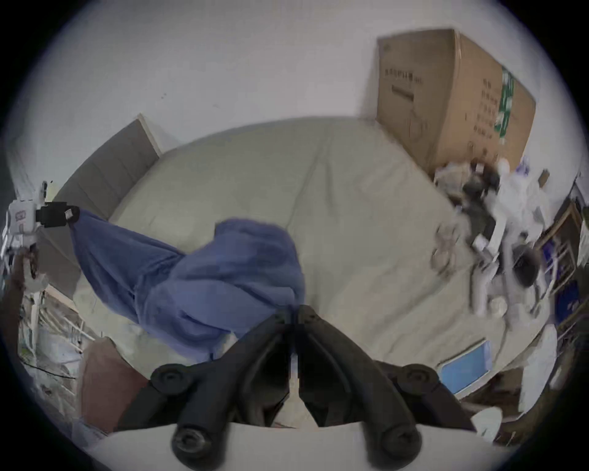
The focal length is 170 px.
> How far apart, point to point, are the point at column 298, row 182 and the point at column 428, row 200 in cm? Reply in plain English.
As the crow flies, the point at column 298, row 182 to the point at column 428, row 200 is 36.2cm.
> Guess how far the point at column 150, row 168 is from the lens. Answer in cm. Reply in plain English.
In camera coordinates, the point at column 150, row 168 has a depth of 83.7cm.
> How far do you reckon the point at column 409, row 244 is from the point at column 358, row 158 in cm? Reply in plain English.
The point at column 409, row 244 and the point at column 358, row 158 are 33.0cm apart.
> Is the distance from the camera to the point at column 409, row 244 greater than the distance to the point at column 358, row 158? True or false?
false
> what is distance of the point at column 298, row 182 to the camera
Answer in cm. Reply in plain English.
In camera coordinates, the point at column 298, row 182 has a depth of 45.6cm.
